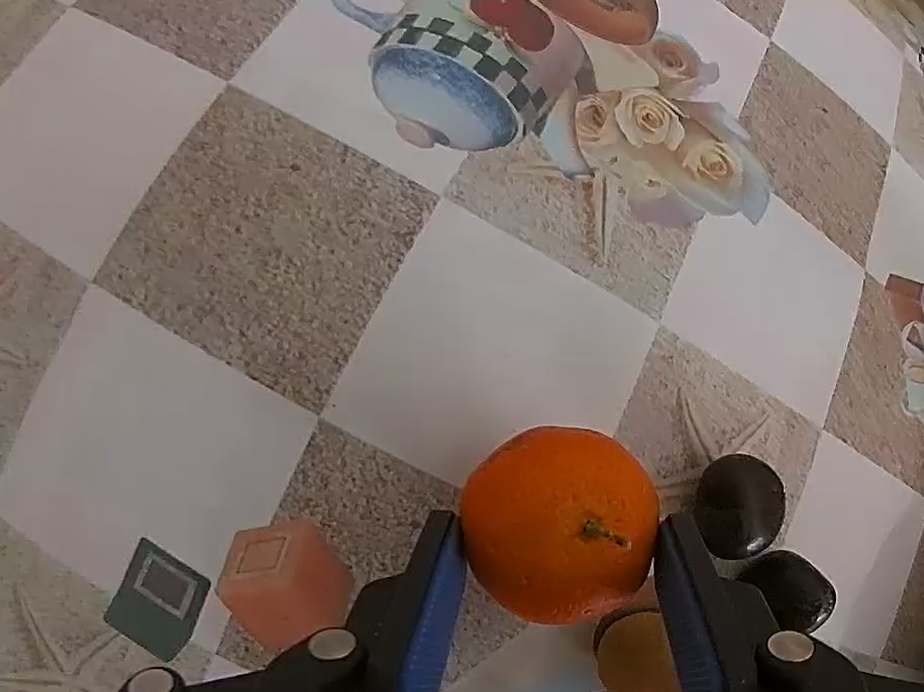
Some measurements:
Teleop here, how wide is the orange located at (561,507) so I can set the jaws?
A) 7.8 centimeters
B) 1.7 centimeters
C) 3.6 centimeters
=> C
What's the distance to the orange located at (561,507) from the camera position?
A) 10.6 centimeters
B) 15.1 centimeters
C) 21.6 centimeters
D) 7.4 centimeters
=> A
